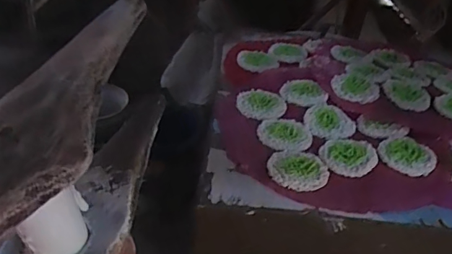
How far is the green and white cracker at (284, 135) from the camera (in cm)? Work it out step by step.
Opposite edges: (257, 134), (312, 135)
Actual span: about 8.2 cm
Apparent span = sqrt((312 - 257)^2 + (135 - 134)^2) = 55 px
Focal length: about 460 px
Depth = focal length * actual span / apparent span = 460 * 8.2 / 55 = 68.6 cm
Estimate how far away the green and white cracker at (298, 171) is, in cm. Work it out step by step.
Opposite edges: (267, 168), (329, 174)
Actual span: about 8.3 cm
Apparent span = sqrt((329 - 267)^2 + (174 - 168)^2) = 62 px
Depth = focal length * actual span / apparent span = 460 * 8.3 / 62 = 61.6 cm
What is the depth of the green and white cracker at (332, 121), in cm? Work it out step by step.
Opposite edges: (304, 115), (356, 129)
Actual span: about 8.4 cm
Apparent span = sqrt((356 - 304)^2 + (129 - 115)^2) = 54 px
Depth = focal length * actual span / apparent span = 460 * 8.4 / 54 = 71.6 cm
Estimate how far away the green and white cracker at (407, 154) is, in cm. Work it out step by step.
Opposite edges: (380, 142), (433, 169)
Actual span: about 8.4 cm
Apparent span = sqrt((433 - 380)^2 + (169 - 142)^2) = 59 px
Depth = focal length * actual span / apparent span = 460 * 8.4 / 59 = 65.5 cm
